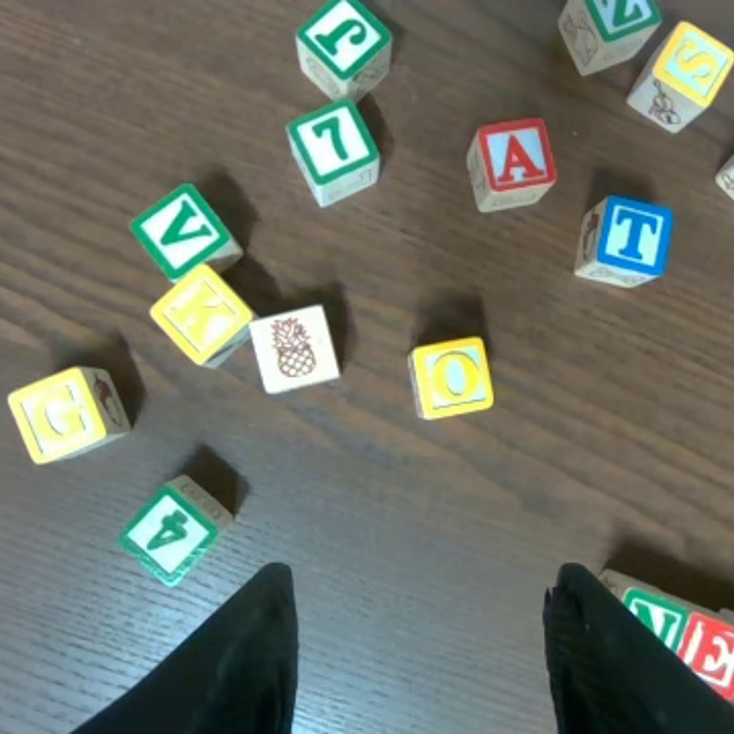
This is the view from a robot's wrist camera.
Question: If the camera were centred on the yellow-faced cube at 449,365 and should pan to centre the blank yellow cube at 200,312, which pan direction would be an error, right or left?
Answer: right

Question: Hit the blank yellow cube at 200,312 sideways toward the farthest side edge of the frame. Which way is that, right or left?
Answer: right

